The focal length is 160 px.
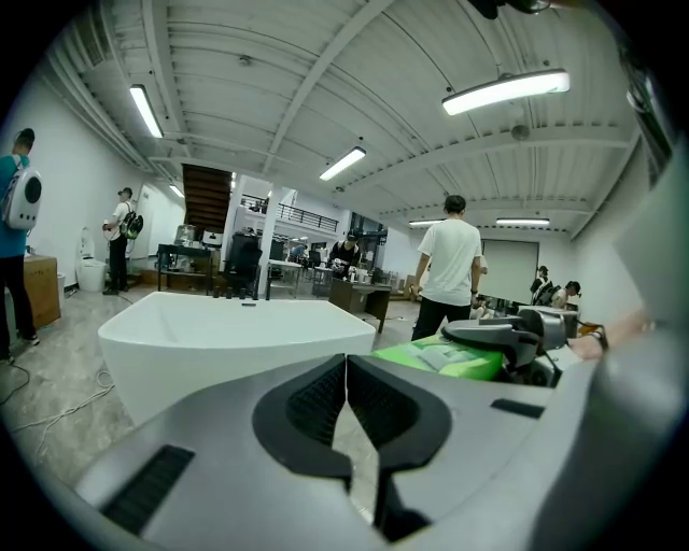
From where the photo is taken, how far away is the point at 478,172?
2052 mm

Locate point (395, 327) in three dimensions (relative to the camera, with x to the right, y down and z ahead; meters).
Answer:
(0.936, 0.951, 2.808)

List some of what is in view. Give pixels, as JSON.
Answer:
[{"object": "bottle", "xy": [436, 356]}]

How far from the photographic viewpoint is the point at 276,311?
108.1 centimetres

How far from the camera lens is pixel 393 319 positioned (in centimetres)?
333.9

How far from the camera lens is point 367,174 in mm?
3108

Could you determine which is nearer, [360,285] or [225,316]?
[225,316]

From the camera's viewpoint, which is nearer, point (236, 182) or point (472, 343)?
point (472, 343)

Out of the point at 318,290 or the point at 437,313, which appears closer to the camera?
the point at 437,313

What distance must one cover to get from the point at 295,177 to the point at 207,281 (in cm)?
310.8

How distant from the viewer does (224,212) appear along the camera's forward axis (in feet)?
12.969

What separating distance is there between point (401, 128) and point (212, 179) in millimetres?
4317

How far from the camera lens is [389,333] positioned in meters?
2.514

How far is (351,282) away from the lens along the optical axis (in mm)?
1999

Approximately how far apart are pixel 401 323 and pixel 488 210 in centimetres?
330.5

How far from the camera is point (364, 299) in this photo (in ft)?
8.389

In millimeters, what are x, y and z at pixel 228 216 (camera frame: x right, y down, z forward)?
(-2766, -1411, 3319)

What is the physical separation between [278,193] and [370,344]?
382.9cm
